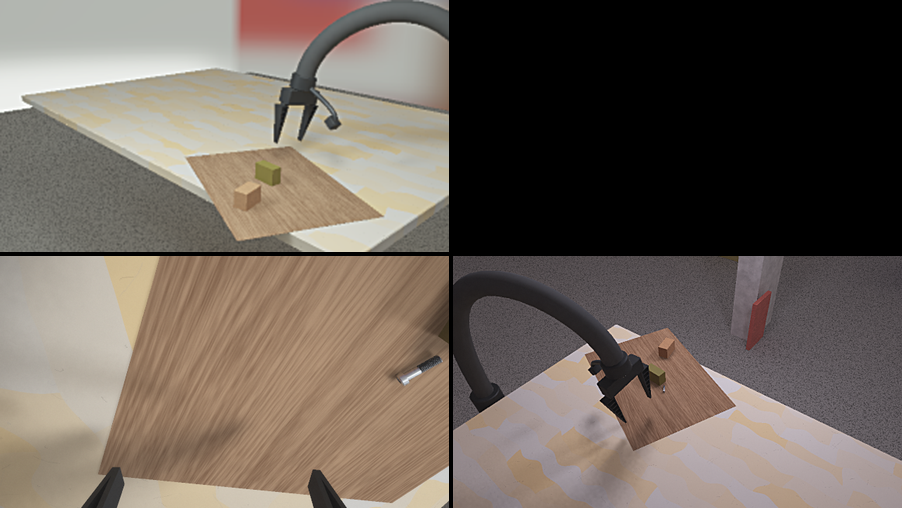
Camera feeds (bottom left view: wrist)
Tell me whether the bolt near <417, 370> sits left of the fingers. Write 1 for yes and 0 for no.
0
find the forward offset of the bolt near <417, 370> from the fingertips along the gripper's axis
About 2.3 inches.
